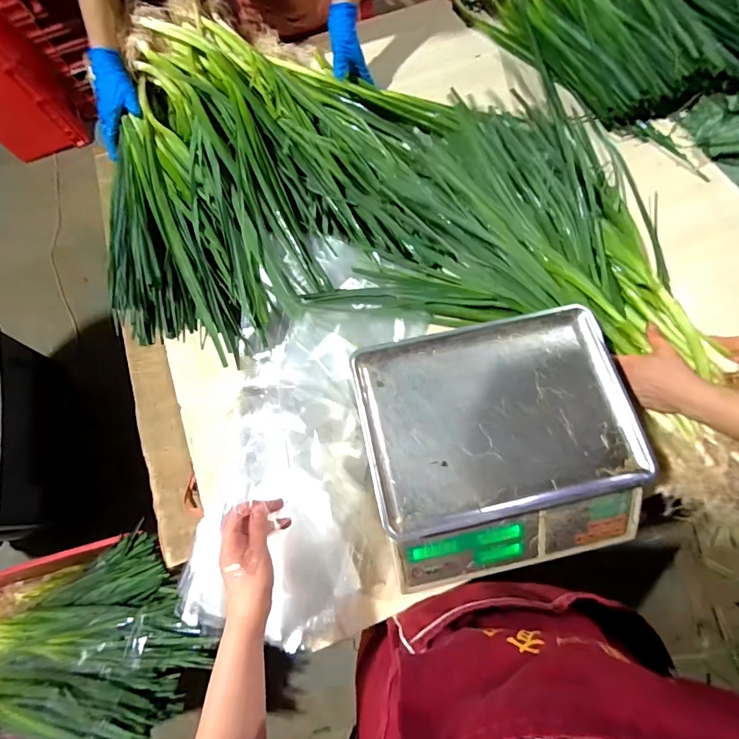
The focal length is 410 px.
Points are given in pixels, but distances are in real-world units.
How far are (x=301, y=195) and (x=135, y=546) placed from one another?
0.876m

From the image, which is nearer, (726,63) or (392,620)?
(392,620)

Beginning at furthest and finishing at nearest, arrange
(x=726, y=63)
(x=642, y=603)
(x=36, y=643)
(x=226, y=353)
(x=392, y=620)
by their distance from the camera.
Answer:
1. (x=642, y=603)
2. (x=36, y=643)
3. (x=726, y=63)
4. (x=226, y=353)
5. (x=392, y=620)

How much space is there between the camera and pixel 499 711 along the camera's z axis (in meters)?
0.213

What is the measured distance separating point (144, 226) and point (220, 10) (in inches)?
19.63

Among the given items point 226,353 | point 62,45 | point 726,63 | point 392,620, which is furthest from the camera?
point 62,45

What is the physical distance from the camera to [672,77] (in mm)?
784

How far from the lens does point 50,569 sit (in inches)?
44.22

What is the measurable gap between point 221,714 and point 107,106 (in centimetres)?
100.6

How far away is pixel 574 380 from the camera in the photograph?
1.794 feet

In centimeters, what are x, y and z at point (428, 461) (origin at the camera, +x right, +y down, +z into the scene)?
(7.2, 11.4, 51.0)

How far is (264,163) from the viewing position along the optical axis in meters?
0.697

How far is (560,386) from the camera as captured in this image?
54.6 centimetres

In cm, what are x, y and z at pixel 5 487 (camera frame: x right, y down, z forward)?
(-90.8, 29.5, 103.2)

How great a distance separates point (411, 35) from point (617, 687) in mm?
1259

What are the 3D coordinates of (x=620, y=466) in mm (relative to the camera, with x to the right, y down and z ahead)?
(310, 121, 511)

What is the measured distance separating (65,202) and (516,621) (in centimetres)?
227.4

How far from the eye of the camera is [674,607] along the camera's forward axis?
1.259 m

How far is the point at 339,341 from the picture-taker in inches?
26.57

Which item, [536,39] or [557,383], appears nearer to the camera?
[557,383]

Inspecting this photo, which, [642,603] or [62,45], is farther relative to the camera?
[62,45]

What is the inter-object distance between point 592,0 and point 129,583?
161.5 cm

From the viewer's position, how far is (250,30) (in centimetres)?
93.4
